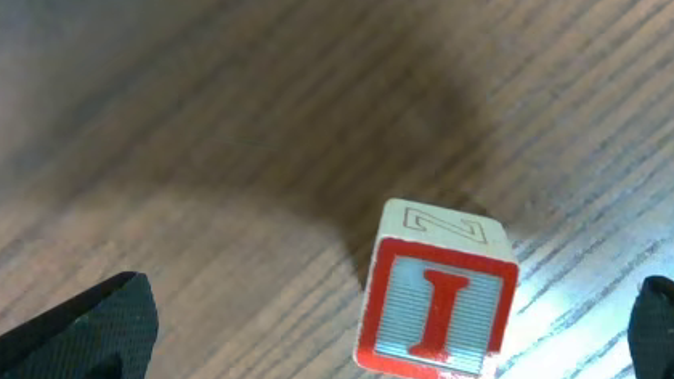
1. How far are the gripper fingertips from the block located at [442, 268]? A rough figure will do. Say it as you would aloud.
Sixteen millimetres.
